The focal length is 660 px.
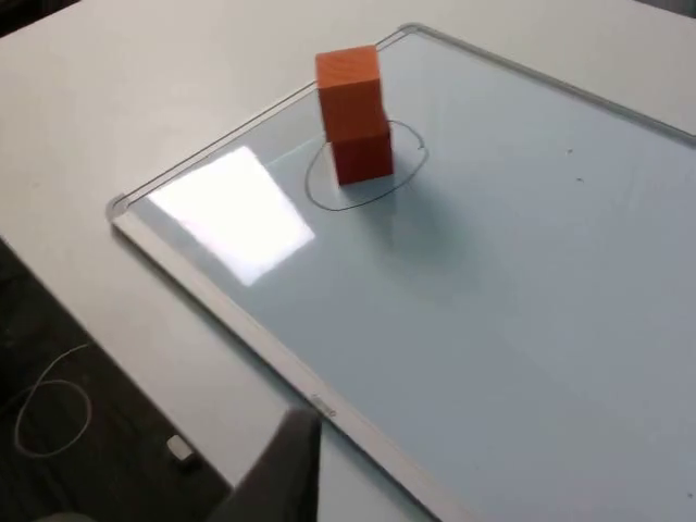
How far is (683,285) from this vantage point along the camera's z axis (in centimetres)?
46.7

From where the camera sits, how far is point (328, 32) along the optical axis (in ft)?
2.52

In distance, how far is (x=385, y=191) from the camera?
22.24 inches

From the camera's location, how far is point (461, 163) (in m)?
0.58

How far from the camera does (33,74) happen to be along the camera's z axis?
77.2cm

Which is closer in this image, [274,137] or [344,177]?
[344,177]

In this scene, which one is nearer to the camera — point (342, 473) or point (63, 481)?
point (342, 473)

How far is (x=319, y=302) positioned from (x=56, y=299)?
0.691 feet

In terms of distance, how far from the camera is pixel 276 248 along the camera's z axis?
535 mm

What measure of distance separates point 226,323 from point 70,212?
0.21 meters

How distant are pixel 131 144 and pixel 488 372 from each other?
16.74 inches

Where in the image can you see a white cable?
[49, 420]

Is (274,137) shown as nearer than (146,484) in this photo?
Yes

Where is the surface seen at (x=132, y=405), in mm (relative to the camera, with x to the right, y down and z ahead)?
(-421, 246, 1307)

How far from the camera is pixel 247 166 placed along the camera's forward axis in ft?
2.00

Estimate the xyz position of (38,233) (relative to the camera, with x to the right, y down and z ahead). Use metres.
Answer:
(-0.268, -0.041, 0.581)

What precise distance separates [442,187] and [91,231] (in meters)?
0.30

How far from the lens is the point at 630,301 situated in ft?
1.52
